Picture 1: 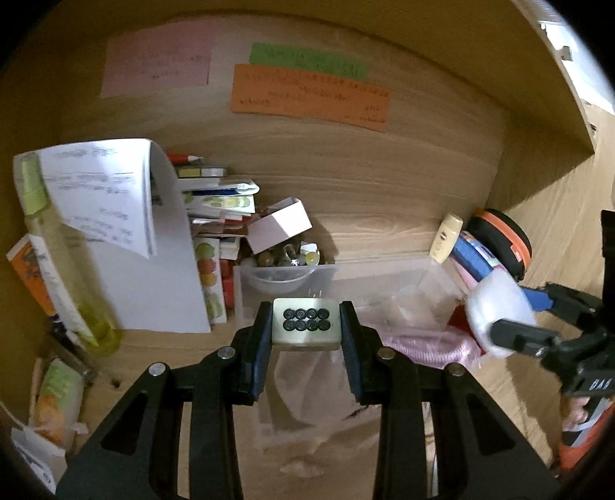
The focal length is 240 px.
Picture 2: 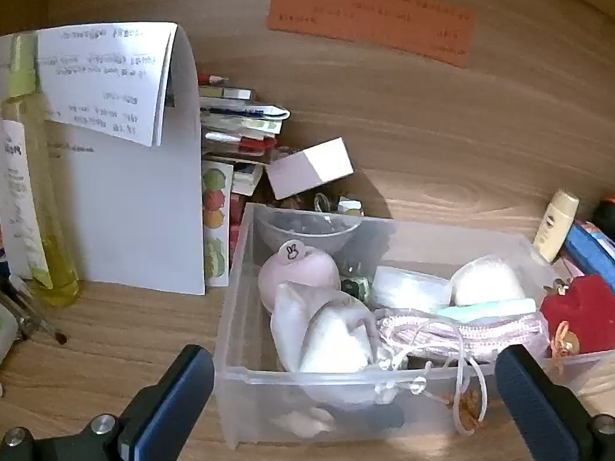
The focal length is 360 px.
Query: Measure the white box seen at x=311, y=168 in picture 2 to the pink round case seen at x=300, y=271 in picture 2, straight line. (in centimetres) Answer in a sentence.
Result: The distance is about 10cm.
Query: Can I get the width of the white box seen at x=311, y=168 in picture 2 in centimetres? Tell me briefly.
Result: About 3cm, judging by the image.
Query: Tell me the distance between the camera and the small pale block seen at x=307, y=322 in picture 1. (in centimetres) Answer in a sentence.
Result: That's 11cm.
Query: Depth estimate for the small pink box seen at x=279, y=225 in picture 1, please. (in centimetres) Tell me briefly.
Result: Approximately 25cm.
